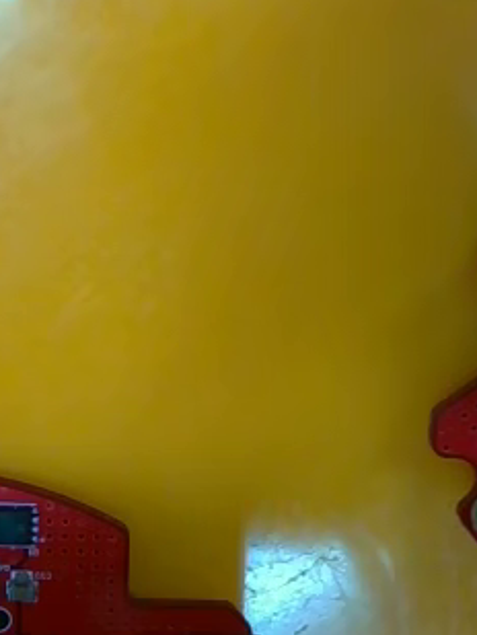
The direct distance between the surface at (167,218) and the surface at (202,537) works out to 4 cm.
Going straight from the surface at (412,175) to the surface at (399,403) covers 3 cm.
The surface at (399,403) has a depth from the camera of 10 cm.
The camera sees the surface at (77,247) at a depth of 9 cm.
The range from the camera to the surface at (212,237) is 9 cm.
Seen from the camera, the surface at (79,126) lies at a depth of 9 cm.
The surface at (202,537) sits 11 cm from the camera.
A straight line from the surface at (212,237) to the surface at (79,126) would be 2 cm long.
